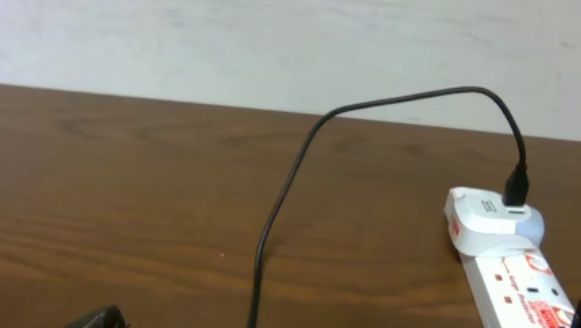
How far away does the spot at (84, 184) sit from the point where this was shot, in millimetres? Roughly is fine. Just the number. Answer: 452
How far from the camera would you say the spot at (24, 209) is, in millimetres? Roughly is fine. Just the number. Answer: 412
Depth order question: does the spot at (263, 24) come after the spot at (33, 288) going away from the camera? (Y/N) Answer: Y
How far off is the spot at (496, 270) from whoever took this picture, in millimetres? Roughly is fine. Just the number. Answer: 312
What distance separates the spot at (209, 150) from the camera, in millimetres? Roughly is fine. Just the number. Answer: 519
